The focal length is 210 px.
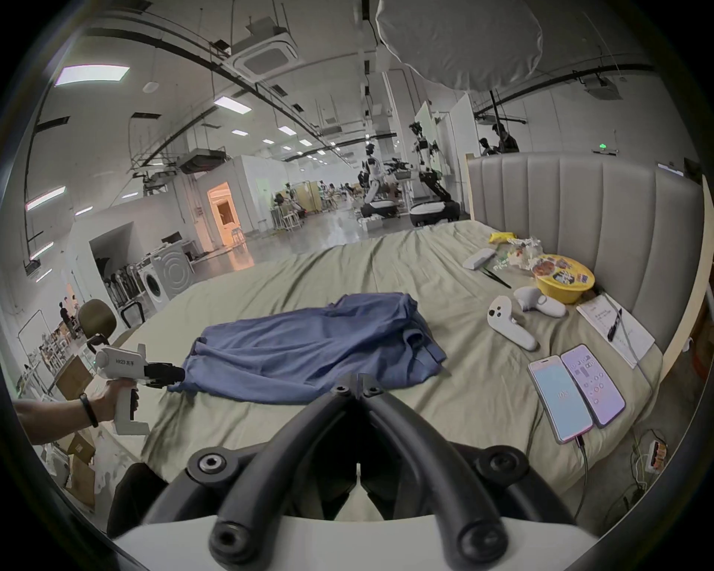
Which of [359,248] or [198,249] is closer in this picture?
[359,248]

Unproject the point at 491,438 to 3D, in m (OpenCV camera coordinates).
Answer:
(0.174, 0.199, 0.190)

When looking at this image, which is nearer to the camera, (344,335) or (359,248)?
(344,335)

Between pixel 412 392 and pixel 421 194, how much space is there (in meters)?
5.122

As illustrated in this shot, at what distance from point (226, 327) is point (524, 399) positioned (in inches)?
29.21

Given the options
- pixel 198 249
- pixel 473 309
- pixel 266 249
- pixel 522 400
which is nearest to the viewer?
pixel 522 400

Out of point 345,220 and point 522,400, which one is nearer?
point 522,400

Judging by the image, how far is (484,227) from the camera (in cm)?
88.4

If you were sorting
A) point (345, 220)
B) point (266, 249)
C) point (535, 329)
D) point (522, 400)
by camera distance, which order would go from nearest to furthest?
point (522, 400) < point (535, 329) < point (266, 249) < point (345, 220)

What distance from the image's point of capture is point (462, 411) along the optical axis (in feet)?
0.788

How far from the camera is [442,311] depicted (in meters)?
0.449

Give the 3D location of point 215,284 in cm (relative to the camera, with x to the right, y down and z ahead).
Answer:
(-82.3, -0.7, 105.4)

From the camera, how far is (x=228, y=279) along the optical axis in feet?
3.494

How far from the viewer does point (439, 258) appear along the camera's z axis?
2.269 feet

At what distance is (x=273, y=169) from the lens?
664.3 cm

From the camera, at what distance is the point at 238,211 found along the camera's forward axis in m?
6.341

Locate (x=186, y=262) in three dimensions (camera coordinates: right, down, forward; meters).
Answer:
(-2.358, -0.325, 2.287)

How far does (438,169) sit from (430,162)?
379mm

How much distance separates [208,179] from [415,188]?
7018 millimetres

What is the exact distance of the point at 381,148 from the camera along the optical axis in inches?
243.50

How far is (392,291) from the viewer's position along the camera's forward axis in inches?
22.57

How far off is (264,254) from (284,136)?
5123 millimetres

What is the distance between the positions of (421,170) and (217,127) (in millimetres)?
7454
